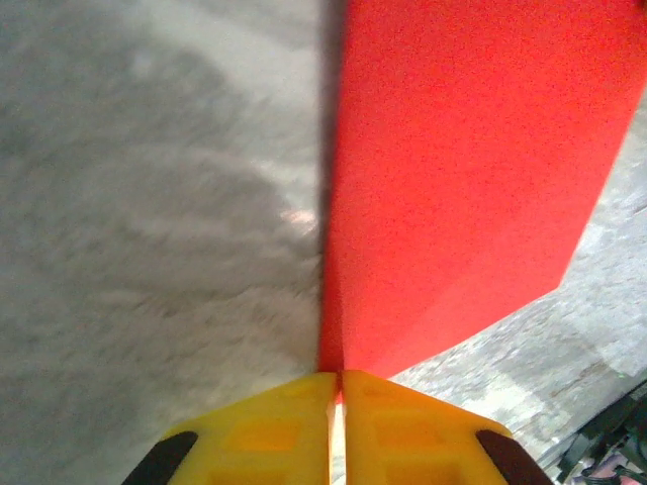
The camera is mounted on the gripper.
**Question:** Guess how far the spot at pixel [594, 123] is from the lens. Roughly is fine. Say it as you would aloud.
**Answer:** ten centimetres

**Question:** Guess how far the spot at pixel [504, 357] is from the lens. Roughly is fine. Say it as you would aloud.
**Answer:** fourteen centimetres

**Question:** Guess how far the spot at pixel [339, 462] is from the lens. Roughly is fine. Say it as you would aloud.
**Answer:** twelve centimetres

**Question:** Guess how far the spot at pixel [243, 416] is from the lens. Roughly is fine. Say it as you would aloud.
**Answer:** seven centimetres

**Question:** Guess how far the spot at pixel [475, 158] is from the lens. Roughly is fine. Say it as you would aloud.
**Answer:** eight centimetres

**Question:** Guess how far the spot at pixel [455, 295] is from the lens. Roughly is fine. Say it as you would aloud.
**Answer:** ten centimetres

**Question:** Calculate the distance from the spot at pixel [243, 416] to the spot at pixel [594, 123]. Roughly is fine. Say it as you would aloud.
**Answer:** ten centimetres

